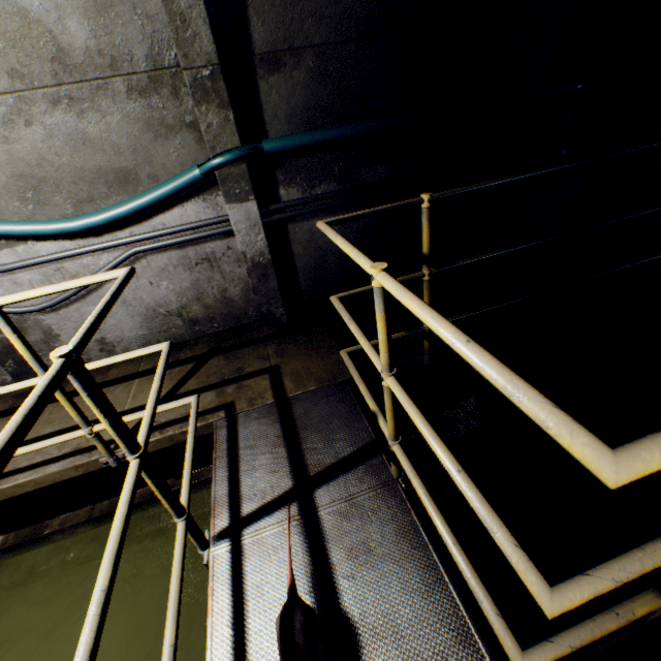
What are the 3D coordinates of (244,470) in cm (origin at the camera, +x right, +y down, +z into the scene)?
(-54, 88, 208)

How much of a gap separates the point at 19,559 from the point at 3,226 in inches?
106

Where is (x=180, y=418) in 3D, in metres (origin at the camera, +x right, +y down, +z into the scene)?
(-1.16, 0.68, 2.55)

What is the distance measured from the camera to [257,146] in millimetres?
2746

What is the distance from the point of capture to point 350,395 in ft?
8.18

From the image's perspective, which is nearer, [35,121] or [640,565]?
[640,565]

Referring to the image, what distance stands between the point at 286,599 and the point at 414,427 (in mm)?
2110

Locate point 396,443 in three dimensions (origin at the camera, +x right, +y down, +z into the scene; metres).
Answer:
(0.34, 0.59, 1.71)

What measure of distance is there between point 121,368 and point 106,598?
2.85m

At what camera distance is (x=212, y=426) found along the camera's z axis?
8.20 ft

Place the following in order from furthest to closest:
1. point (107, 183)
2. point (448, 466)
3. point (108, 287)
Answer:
1. point (108, 287)
2. point (107, 183)
3. point (448, 466)

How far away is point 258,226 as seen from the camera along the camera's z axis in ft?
9.90

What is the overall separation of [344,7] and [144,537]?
14.7 ft

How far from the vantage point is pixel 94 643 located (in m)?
0.83

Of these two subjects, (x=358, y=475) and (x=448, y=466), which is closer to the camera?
(x=448, y=466)

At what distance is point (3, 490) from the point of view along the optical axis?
2273 mm

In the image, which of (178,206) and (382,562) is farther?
(178,206)

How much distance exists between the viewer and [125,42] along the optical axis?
226cm

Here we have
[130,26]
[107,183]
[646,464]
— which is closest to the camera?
[646,464]

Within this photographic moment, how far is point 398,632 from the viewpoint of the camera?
132cm

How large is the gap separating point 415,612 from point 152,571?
2.26 m

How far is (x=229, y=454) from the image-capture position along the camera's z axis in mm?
2199

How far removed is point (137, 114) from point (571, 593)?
11.5ft
